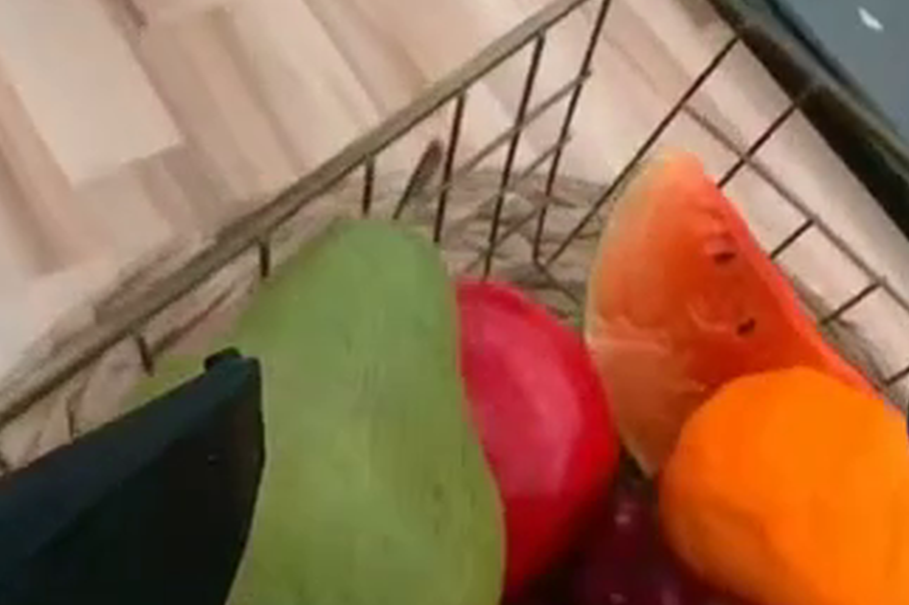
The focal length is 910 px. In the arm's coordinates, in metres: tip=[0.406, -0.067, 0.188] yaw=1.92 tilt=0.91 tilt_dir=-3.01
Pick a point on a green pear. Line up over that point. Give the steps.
Green pear: pixel (370, 460)
Where the gripper would land: (478, 515)
Gap right in the picture ~ -0.021 m
Gap up in the picture ~ 0.006 m
Picture right, in the arm's axes = (cos(yaw), sin(yaw)) = (cos(1.92), sin(1.92)) = (-0.342, 0.940)
Picture up, in the arm's axes = (-sin(yaw), cos(yaw)) = (-0.940, -0.342)
Move = gap right * picture right + gap up * picture up = -0.021 * (-0.342, 0.940) + 0.006 * (-0.940, -0.342) = (0.002, -0.022) m
New position = tip + move = (0.406, -0.067) + (0.002, -0.022) = (0.408, -0.089) m
Length of the move = sqrt(0.002**2 + (-0.022)**2) = 0.022 m
Lined up already (within 0.02 m)? 0.022 >= 0.02, so no
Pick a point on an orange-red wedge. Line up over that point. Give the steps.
Orange-red wedge: pixel (693, 299)
Where the gripper would land: (478, 515)
Gap right in the picture ~ 0.072 m
Gap up in the picture ~ 0.075 m
Picture right, in the arm's axes = (cos(yaw), sin(yaw)) = (cos(1.92), sin(1.92)) = (-0.342, 0.940)
Picture up, in the arm's axes = (-sin(yaw), cos(yaw)) = (-0.940, -0.342)
Move = gap right * picture right + gap up * picture up = 0.072 * (-0.342, 0.940) + 0.075 * (-0.940, -0.342) = (-0.095, 0.042) m
New position = tip + move = (0.406, -0.067) + (-0.095, 0.042) = (0.311, -0.025) m
Length of the move = sqrt((-0.095)**2 + 0.042**2) = 0.104 m
Lined up already (within 0.02 m)? 0.104 >= 0.02, so no
